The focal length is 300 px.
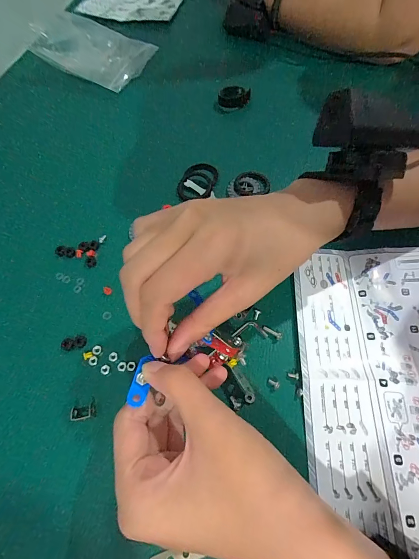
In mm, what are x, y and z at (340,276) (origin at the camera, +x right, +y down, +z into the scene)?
(115, -2, 261)

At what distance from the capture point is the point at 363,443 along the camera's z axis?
20.2 centimetres

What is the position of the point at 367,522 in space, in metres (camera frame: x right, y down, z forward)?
(0.097, 0.149, 0.184)

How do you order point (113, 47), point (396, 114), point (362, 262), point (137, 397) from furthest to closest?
point (396, 114), point (113, 47), point (362, 262), point (137, 397)

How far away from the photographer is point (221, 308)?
0.567 ft

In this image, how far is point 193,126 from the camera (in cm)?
51.5

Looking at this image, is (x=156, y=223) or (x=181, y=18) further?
(x=181, y=18)

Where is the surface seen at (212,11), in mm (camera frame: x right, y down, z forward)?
(4, -419, 467)

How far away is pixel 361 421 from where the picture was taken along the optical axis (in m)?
0.208

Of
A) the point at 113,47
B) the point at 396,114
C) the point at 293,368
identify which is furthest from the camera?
the point at 396,114

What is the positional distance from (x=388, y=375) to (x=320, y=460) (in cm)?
7.8

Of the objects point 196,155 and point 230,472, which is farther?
point 196,155

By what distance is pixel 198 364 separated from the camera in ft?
0.594

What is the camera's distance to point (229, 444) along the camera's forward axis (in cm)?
13.5

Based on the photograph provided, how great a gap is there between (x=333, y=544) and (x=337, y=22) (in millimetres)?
533

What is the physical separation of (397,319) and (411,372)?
0.135 feet

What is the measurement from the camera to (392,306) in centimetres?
24.6

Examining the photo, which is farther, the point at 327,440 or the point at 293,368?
the point at 293,368

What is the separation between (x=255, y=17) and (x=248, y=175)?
28.6 centimetres

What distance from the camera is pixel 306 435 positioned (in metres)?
0.209

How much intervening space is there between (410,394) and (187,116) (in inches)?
19.22

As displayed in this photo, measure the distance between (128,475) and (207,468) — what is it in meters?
0.037

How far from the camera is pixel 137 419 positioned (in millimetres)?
160
